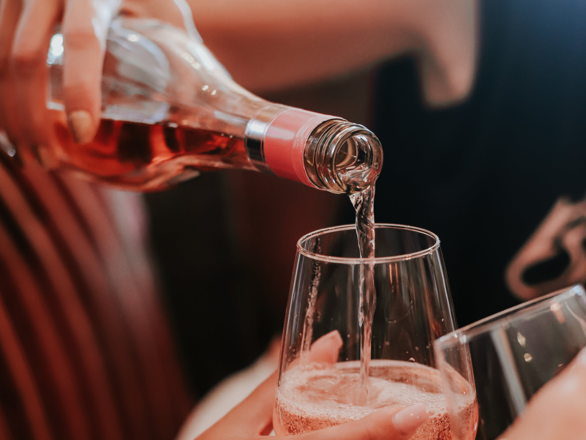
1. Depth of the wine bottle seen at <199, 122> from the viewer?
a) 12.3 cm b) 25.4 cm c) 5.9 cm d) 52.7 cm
d
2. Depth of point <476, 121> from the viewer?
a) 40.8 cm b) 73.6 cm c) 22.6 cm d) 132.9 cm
b
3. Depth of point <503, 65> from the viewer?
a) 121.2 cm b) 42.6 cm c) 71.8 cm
c
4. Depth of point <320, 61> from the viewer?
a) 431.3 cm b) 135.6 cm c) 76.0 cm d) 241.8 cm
c
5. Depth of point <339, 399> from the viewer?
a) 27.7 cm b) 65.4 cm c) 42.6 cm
c
